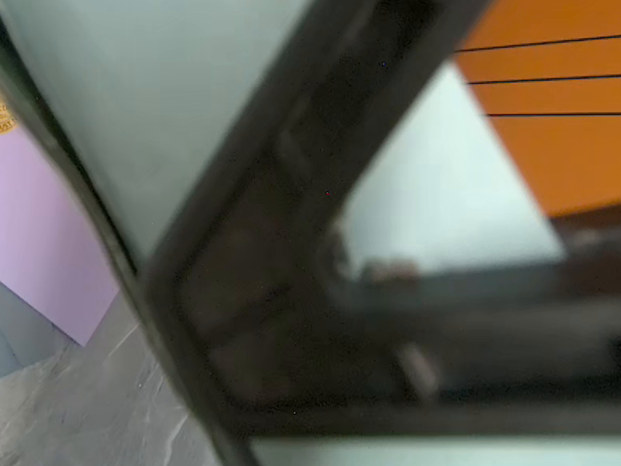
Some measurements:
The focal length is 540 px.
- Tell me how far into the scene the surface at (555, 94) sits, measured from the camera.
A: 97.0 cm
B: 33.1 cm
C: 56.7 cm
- C: 56.7 cm
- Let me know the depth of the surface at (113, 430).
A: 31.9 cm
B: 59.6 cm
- A: 31.9 cm
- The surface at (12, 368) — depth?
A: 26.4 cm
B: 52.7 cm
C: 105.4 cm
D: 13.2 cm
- A: 26.4 cm
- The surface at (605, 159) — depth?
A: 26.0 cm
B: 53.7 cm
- B: 53.7 cm
